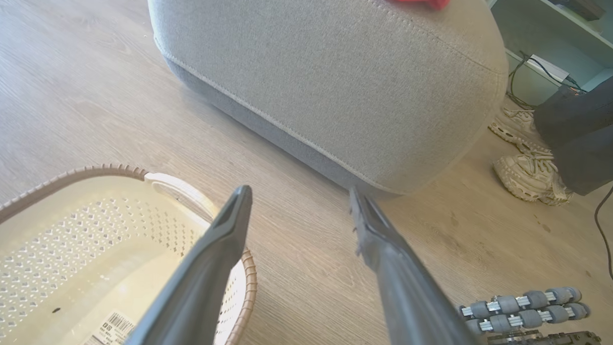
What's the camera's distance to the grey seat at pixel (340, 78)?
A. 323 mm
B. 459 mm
A.
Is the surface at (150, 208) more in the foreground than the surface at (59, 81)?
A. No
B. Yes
B.
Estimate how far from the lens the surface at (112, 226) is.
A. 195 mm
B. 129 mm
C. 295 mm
C.
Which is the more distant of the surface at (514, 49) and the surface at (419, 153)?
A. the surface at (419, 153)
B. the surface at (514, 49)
B.
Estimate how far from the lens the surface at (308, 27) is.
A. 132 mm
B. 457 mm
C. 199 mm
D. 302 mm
D.
